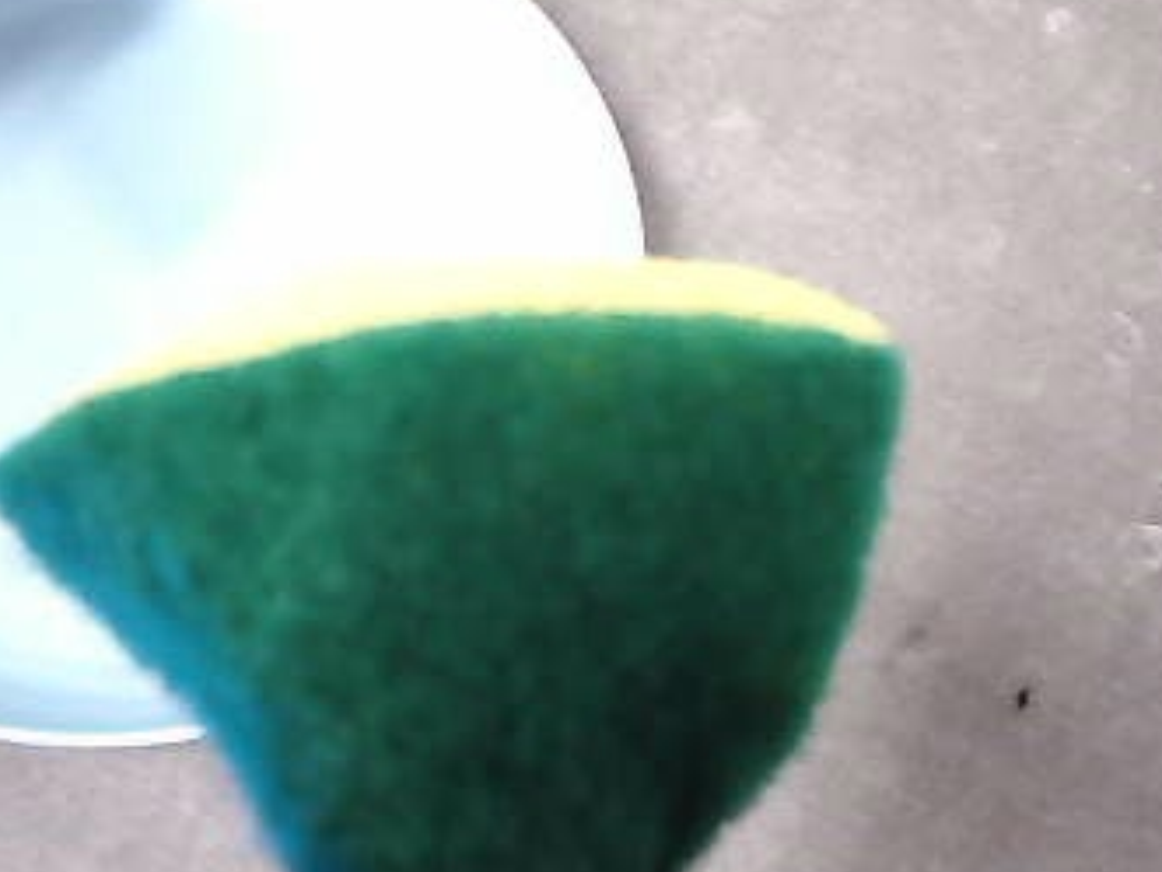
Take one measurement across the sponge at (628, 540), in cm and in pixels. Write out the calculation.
Physical size ~ 4.8 cm
Edge pixels: (256, 803), (895, 354)
Size in pixels = sqrt((895 - 256)**2 + (803 - 354)**2) = 781 px
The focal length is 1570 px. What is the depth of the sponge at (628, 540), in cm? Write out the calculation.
Depth = focal length * physical size / size in pixels = 1570 * 4.8 / 781 = 9.6 cm
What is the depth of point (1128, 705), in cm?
31.8
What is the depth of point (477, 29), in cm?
34.3
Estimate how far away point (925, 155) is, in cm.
36.3
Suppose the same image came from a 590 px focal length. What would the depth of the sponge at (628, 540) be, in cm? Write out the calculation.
Depth = focal length * physical size / size in pixels = 590 * 4.8 / 781 = 3.6 cm
